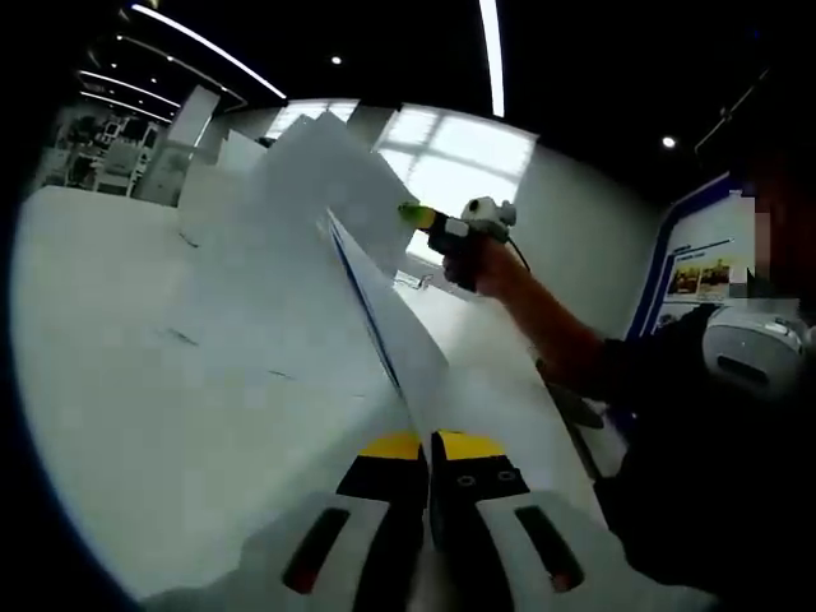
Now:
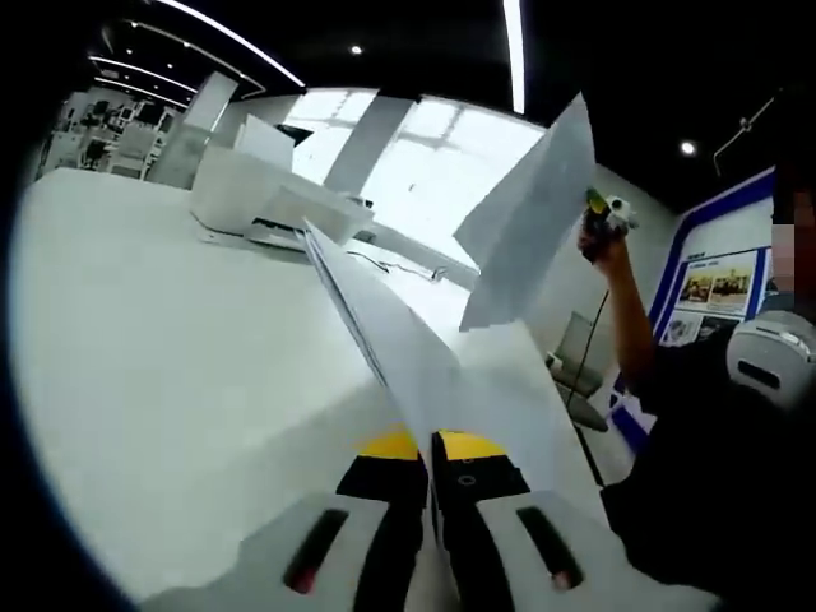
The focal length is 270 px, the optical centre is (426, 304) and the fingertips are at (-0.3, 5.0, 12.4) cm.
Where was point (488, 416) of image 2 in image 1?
[486, 421]
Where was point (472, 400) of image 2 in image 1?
[469, 402]
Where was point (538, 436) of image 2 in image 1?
[534, 436]
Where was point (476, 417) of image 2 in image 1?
[474, 418]
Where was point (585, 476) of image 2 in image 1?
[580, 473]
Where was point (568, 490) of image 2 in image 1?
[565, 489]
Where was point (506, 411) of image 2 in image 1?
[502, 415]
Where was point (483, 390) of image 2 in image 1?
[480, 392]
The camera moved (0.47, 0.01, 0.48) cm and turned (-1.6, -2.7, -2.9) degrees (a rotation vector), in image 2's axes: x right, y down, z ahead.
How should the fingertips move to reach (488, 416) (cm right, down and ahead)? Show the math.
Same point in image 1: (486, 421)
Lens distortion: small
With the camera's turn undone = (486, 421) rotated by (1.6, 2.7, 2.9) degrees = (493, 417)
Disparity in x = 493 - 488 = 5 px, too small to triangulate
Depth ≈ 24.9 cm
Right of the camera ≈ 6.2 cm
Down from the camera ≈ 11.2 cm
From the fingertips = (right, down, depth) - fingertips = (6.2, 11.2, 24.9) - (-0.3, 5.0, 12.4) = (6.5, 6.2, 12.5) cm
Between the fingers? no
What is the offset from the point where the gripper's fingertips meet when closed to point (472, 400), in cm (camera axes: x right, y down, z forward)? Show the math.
Same point in image 1: (469, 402)
Lens distortion: small
With the camera's turn undone = (469, 402) rotated by (1.6, 2.7, 2.9) degrees = (477, 397)
Disparity in x = 477 - 472 = 5 px, too small to triangulate
Depth ≈ 26.7 cm
Right of the camera ≈ 4.8 cm
Down from the camera ≈ 10.1 cm
From the fingertips = (right, down, depth) - fingertips = (4.8, 10.1, 26.7) - (-0.3, 5.0, 12.4) = (5.1, 5.1, 14.3) cm
Between the fingers? no
